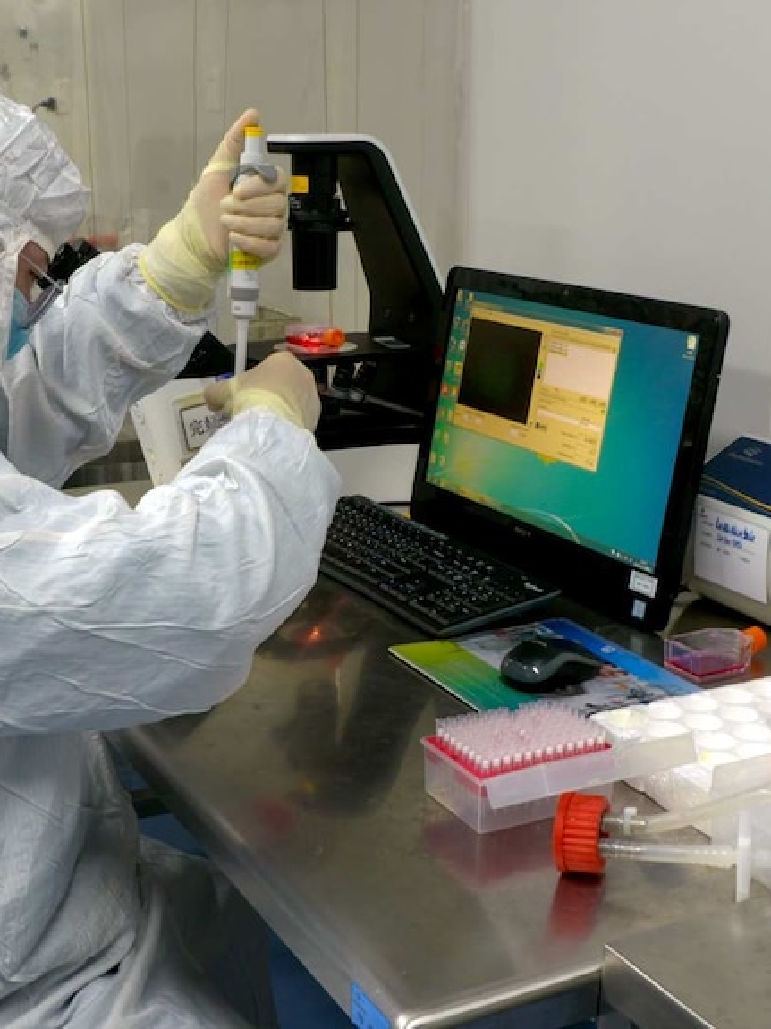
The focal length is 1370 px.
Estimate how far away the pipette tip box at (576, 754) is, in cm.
114.6
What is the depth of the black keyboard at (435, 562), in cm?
165.2
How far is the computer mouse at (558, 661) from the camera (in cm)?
135.8
